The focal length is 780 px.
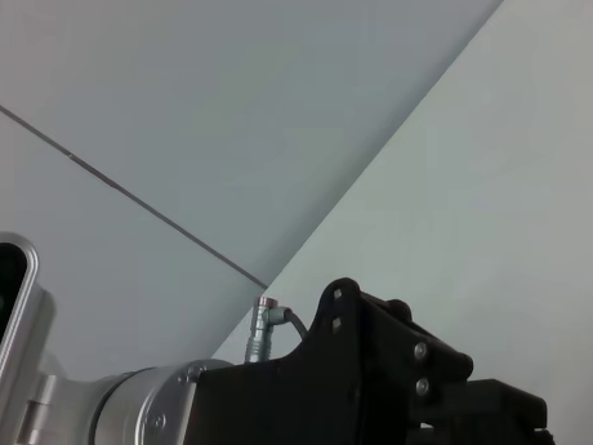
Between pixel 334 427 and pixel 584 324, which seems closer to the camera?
pixel 334 427

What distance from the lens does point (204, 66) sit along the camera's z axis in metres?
0.662

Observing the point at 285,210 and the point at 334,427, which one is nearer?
the point at 334,427

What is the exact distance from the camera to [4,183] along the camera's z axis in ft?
2.079

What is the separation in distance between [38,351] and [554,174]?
364 mm

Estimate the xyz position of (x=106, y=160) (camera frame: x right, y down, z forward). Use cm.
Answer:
(-15.9, -5.2, 65.8)

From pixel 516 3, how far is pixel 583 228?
0.292 meters

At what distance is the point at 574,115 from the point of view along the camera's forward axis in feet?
1.820

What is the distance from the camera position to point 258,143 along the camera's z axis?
706 mm

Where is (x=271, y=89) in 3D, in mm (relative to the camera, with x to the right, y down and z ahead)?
(-22, -119, 692)

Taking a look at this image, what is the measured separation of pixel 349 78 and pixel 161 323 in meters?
0.286

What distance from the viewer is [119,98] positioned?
0.644 meters

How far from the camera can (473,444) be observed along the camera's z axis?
187 mm

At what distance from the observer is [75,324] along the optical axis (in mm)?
699

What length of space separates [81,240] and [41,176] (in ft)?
0.218

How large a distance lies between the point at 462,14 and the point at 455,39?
0.92 inches

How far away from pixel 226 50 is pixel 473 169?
0.233 metres

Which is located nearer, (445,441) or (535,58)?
(445,441)

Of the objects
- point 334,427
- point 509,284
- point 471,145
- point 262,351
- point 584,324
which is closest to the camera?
point 334,427

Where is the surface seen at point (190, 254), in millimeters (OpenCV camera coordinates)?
(-97, 29, 717)

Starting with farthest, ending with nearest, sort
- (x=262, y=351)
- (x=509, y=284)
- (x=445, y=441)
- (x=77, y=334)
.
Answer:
(x=77, y=334), (x=509, y=284), (x=262, y=351), (x=445, y=441)

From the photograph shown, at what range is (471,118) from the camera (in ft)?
2.118

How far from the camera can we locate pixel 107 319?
0.708 meters
